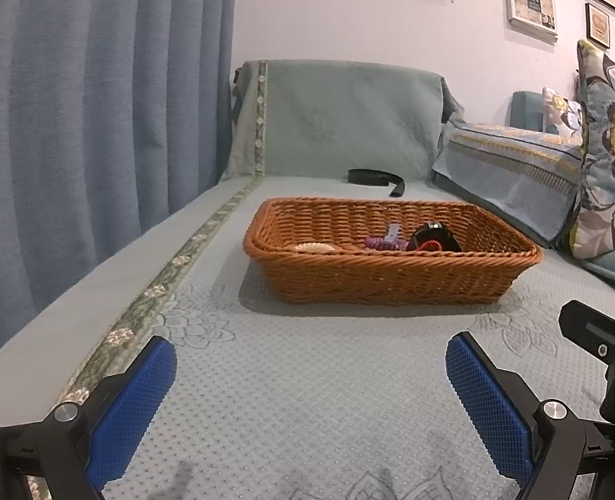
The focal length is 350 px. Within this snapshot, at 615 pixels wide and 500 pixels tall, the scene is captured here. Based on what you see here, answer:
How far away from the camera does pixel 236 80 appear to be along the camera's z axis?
4.173 feet

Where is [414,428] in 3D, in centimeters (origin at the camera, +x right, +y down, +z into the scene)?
(6.4, 10.8, 18.3)

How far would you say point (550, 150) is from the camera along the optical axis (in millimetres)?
604

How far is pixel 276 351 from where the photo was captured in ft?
0.84

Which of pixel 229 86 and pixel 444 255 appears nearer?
pixel 444 255

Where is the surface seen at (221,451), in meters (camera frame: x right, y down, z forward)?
(-0.048, 0.112, 0.166)

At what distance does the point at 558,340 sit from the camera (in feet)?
0.82

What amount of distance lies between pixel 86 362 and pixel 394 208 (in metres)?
0.39

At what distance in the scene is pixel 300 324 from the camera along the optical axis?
29.4cm

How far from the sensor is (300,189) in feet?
3.08

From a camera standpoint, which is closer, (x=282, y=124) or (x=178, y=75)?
(x=178, y=75)

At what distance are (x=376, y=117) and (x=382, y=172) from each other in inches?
8.16

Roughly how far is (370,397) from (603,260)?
489 millimetres

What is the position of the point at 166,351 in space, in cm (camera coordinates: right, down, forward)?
(-4.6, 3.3, 10.3)

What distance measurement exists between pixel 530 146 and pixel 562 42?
47.45 inches

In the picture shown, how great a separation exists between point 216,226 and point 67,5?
0.45 m

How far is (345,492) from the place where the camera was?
144 mm

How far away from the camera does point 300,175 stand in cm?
119.9

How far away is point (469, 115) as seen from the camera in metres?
1.33

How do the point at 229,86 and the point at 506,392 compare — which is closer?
the point at 506,392

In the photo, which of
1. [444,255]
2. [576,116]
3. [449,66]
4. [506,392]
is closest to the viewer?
[506,392]

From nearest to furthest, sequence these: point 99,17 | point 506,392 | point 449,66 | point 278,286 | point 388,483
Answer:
1. point 506,392
2. point 388,483
3. point 278,286
4. point 99,17
5. point 449,66

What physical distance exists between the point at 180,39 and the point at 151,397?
2.992 ft
